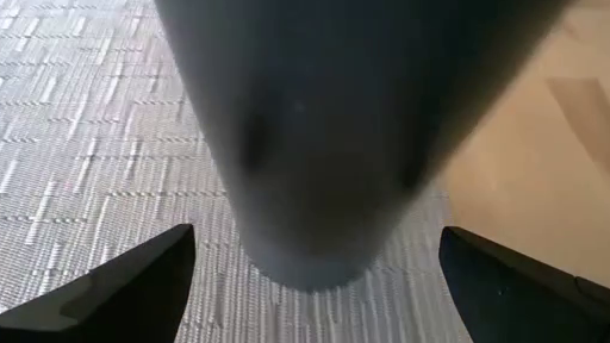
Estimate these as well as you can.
whats the distance to the cup at pixel x=322, y=117 from the gripper fingers 2 in.
